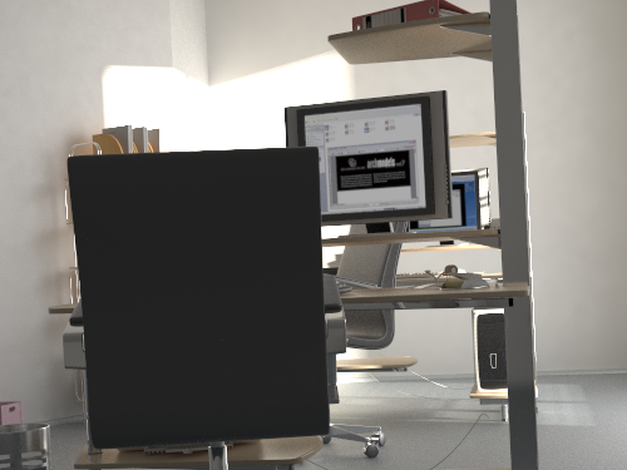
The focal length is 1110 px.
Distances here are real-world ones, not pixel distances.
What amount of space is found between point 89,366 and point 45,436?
1218 millimetres

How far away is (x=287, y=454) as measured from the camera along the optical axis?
124 inches

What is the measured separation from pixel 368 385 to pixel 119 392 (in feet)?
17.5

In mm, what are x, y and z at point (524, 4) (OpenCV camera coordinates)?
(1442, -1571, 7597)

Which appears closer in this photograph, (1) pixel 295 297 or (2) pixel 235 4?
(1) pixel 295 297

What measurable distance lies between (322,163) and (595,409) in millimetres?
2945

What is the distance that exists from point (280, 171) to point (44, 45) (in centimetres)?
459

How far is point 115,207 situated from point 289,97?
19.0 feet

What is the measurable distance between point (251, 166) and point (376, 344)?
260 centimetres

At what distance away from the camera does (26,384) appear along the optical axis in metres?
6.19

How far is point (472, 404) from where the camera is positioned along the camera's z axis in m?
6.19

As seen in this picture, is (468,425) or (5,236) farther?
(5,236)

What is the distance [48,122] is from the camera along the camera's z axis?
21.1 feet

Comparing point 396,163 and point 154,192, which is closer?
point 154,192

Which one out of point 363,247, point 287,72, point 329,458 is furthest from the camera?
point 287,72

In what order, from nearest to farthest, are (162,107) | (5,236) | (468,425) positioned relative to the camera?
(468,425), (5,236), (162,107)

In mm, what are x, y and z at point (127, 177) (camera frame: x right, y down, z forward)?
(-360, -111, 2185)

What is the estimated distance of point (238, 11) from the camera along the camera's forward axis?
7.99 metres

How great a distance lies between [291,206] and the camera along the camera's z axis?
87.2 inches

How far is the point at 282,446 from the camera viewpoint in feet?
10.8

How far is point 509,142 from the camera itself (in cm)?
299

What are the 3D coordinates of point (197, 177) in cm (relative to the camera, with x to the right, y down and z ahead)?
(-23, -11, 219)

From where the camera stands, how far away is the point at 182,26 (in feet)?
24.6
